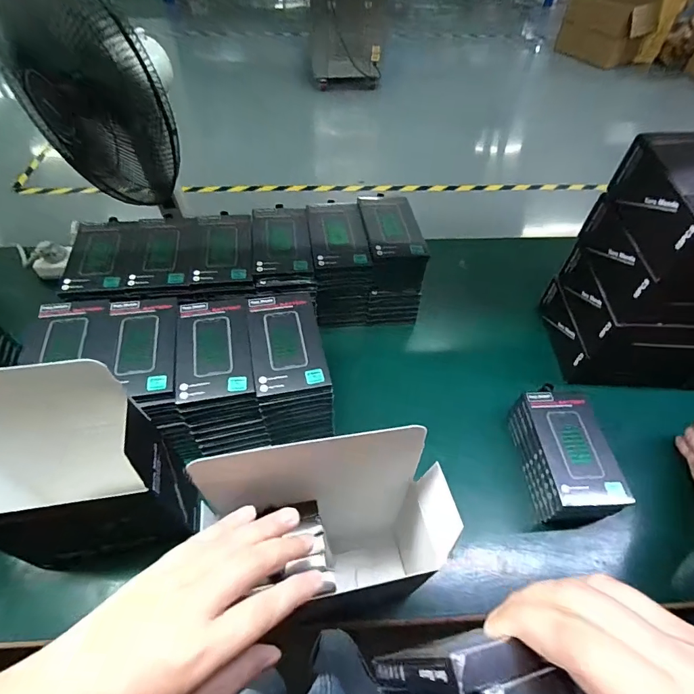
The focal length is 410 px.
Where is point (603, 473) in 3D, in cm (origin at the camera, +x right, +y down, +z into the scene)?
(27.4, 13.5, 43.9)

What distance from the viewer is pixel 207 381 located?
16.73 inches

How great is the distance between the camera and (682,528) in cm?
46.8

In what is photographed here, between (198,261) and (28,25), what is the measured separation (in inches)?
21.14

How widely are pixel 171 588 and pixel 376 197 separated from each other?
555 mm

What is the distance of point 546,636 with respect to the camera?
158mm

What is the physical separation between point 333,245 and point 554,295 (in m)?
0.341

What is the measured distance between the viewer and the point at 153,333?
467mm

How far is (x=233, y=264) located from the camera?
1.744ft

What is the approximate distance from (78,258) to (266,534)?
47.3 cm

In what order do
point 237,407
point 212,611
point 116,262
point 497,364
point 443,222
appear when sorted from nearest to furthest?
point 212,611 → point 237,407 → point 116,262 → point 497,364 → point 443,222

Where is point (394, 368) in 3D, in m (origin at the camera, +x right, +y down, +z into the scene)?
(0.082, 0.037, 0.716)

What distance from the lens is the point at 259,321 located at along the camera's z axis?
0.470 metres

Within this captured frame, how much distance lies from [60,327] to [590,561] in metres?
0.639

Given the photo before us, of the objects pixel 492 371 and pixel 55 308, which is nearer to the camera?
pixel 55 308

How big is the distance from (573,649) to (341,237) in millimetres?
493

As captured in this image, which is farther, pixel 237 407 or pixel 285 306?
pixel 285 306

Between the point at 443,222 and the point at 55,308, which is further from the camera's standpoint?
the point at 443,222

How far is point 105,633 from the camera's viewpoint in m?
0.208

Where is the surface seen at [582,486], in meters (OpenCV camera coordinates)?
(0.247, 0.146, 0.430)

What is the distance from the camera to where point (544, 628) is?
0.525ft

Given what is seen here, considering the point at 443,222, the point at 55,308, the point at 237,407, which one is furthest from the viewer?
the point at 443,222

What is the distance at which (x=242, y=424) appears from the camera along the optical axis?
17.84 inches
